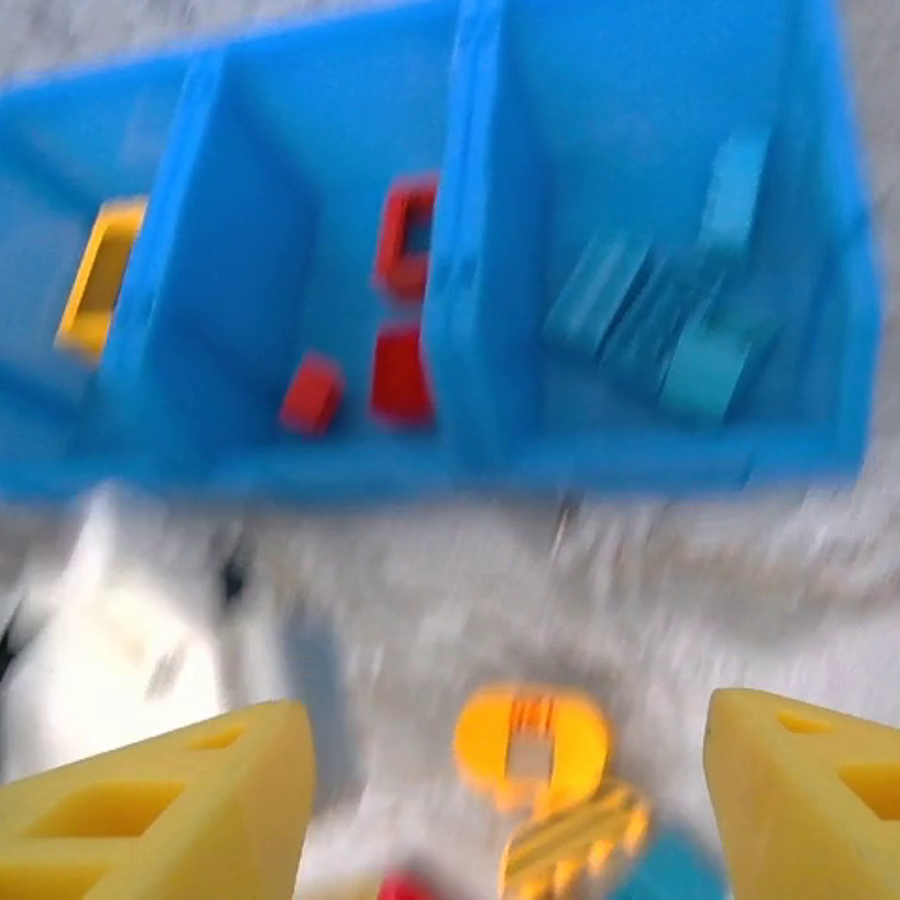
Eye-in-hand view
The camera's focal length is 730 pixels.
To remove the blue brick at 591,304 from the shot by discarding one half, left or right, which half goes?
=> right
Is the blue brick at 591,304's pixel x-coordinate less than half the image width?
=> no
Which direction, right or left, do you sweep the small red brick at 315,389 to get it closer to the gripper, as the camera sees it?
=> right
